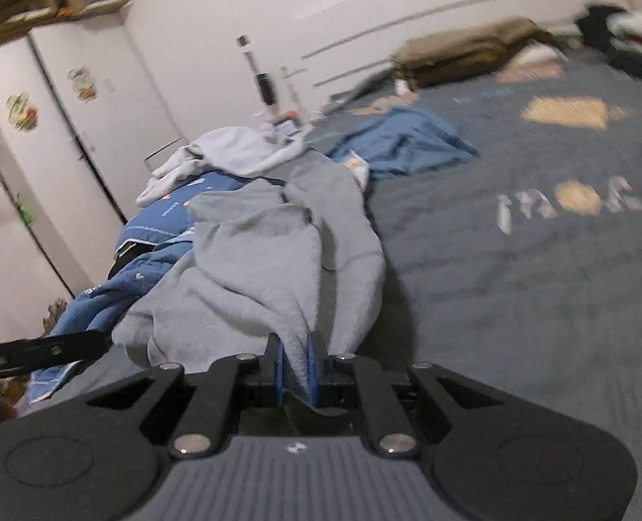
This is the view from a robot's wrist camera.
[request] how far away is the surface at (x=186, y=11) from the surface at (x=499, y=33)
Use m. Format: JSON
[reply] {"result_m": 1.770}
[request] Check whether the surface at (x=186, y=11) lies at a greater depth than the surface at (x=533, y=67). Format: JSON
[reply] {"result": true}
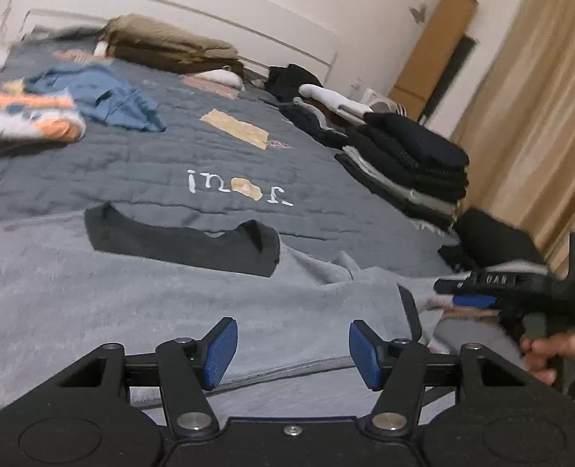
[request] how far away is the surface at (x=272, y=64) from the surface at (x=397, y=62)
Use m. Format: JSON
[reply] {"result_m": 0.961}
[request] Check whether the surface at (x=298, y=101) lies at a greater depth than the surface at (x=257, y=223). Format: JSON
[reply] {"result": true}
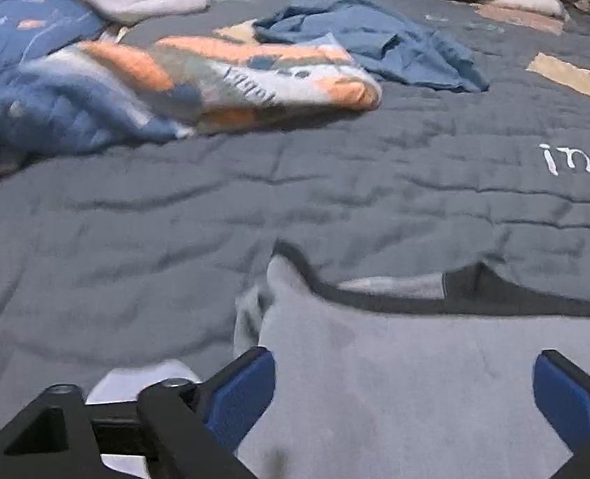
[request] how far away is the surface at (x=84, y=174) from the surface at (x=385, y=287)
Use m. Format: JSON
[reply] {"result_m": 0.277}
[request] Check whether the surface at (x=385, y=287) lies at a greater depth than the surface at (x=84, y=174). Format: JSON
[reply] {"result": false}
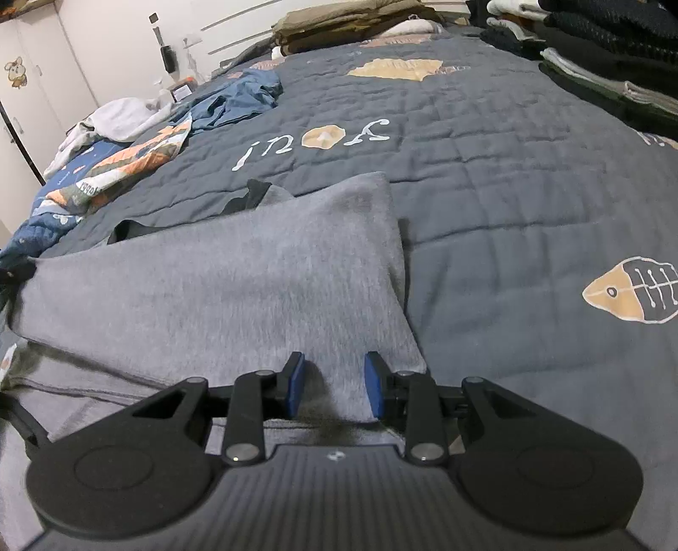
[request] how far away is the surface at (x=190, y=317) from the surface at (x=125, y=95)
Use m. Format: JSON
[reply] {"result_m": 2.422}
[request] Check whether the surface at (x=162, y=67) lies at a greater depth than the surface at (x=513, y=514). Format: JSON
[reply] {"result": true}
